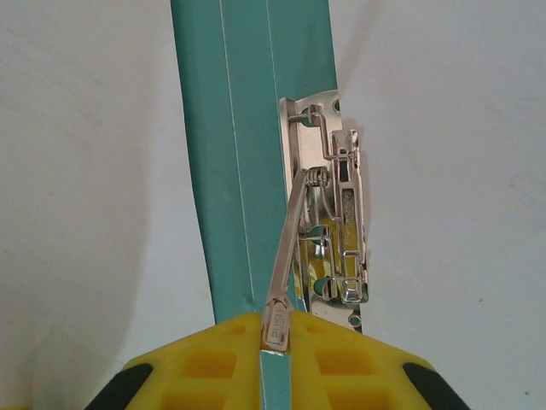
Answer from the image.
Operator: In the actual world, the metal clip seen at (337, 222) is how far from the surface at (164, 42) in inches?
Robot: 4.4
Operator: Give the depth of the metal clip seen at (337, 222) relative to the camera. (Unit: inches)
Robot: 5.4
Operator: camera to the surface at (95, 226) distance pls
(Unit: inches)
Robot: 6.6
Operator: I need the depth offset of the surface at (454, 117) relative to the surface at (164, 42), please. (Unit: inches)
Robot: -1.0
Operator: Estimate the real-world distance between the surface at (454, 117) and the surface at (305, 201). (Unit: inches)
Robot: 2.6
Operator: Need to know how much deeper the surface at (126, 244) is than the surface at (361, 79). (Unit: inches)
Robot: 1.3
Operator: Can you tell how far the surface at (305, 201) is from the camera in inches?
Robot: 5.5
